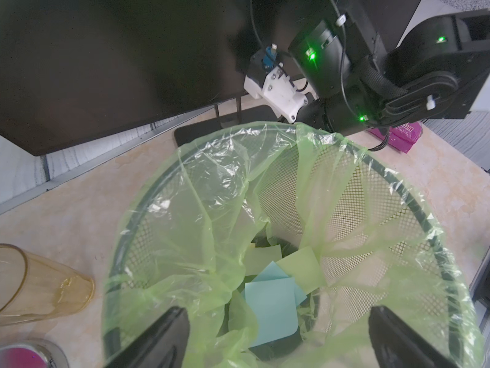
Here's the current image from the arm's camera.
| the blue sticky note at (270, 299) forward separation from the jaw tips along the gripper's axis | 5.0 in |
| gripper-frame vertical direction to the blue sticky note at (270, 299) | down |
